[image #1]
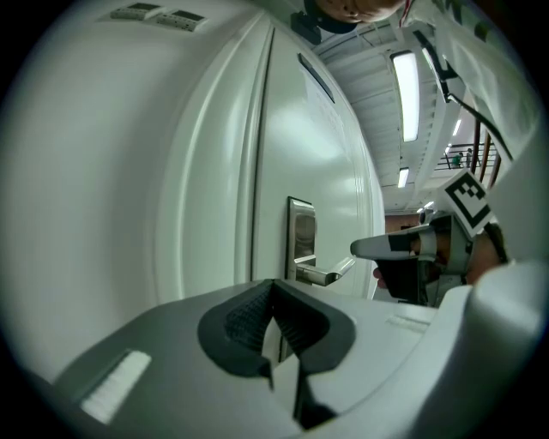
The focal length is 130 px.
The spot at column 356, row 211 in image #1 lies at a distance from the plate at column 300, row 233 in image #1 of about 0.454m.
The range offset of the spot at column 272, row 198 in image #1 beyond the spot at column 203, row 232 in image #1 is 0.075m.
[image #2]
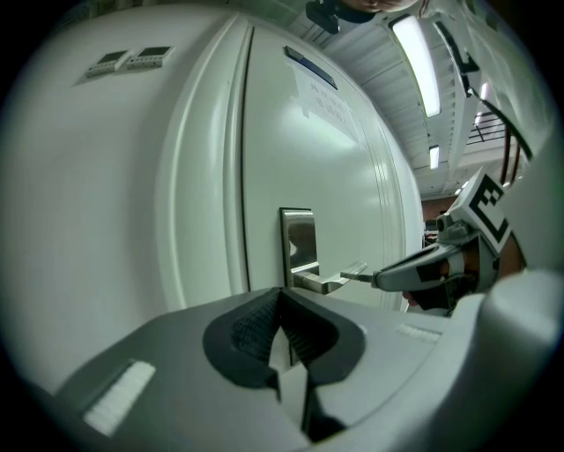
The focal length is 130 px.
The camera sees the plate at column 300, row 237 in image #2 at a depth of 0.222m.
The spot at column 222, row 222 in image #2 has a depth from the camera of 0.166m.
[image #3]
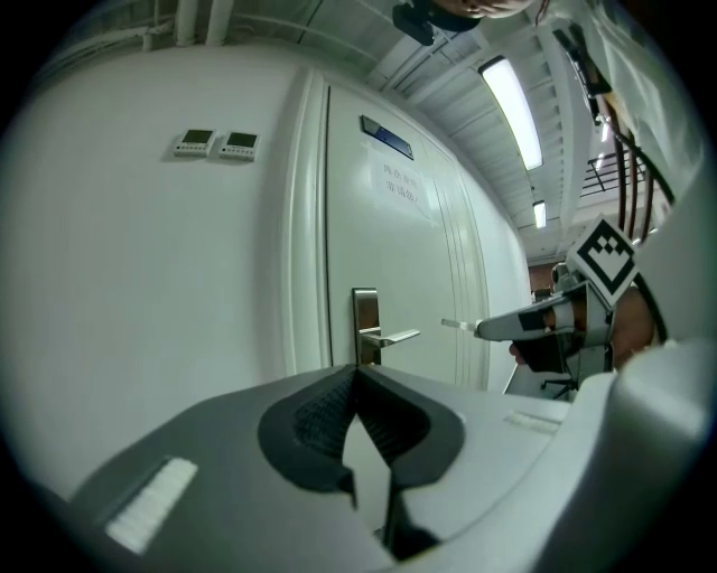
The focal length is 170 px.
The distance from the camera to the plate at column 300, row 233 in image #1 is 0.209m.
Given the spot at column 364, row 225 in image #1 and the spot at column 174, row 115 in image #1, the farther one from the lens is the spot at column 364, row 225 in image #1.
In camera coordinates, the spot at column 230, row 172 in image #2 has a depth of 0.177m.
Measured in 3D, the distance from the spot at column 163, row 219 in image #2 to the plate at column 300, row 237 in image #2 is 0.192m.
